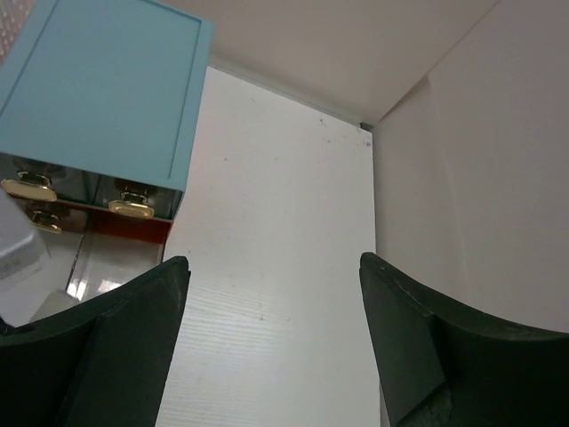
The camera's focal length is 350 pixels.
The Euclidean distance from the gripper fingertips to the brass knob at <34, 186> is 25 centimeters.
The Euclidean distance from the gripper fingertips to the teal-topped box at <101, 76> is 28 centimeters.
